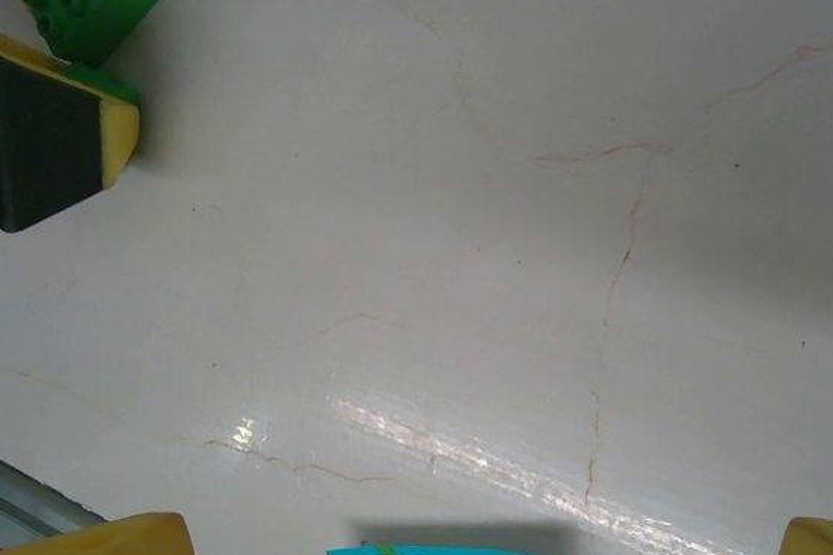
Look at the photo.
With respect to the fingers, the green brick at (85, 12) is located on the left.
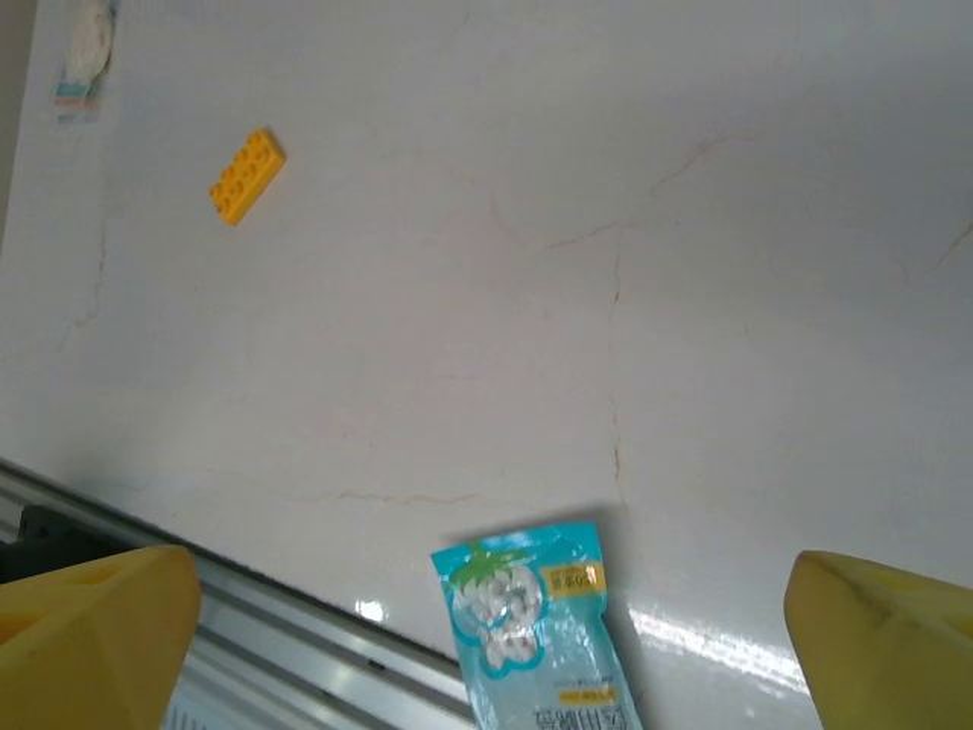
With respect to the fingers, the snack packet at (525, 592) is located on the right.
